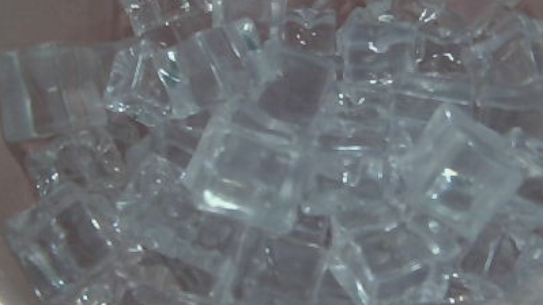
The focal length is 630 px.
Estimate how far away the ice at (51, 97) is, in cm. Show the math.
Physical size ≈ 2.5 cm
Edges: (42, 45), (58, 132)
Size in the image = √((58 − 42)² + (132 − 45)²) = 88 px
Distance from the camera = focal length × physical size ÷ size in the image = 630 × 2.5 ÷ 88 = 17.9 cm
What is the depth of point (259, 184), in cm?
16.5
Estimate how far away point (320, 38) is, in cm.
21.3
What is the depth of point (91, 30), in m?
0.202
